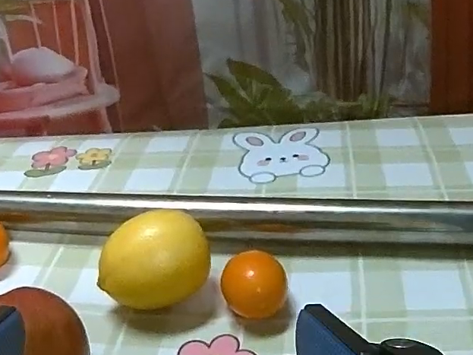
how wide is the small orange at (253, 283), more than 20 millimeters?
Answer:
Yes
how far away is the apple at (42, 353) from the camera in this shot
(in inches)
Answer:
9.8 inches
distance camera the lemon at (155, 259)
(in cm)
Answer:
30.1 centimeters
